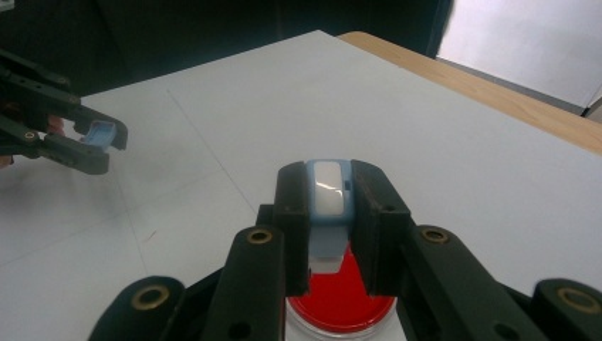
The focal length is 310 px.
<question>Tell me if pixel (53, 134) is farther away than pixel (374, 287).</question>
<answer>Yes</answer>
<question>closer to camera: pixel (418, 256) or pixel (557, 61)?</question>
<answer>Pixel (418, 256)</answer>
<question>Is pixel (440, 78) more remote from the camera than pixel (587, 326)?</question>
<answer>Yes</answer>
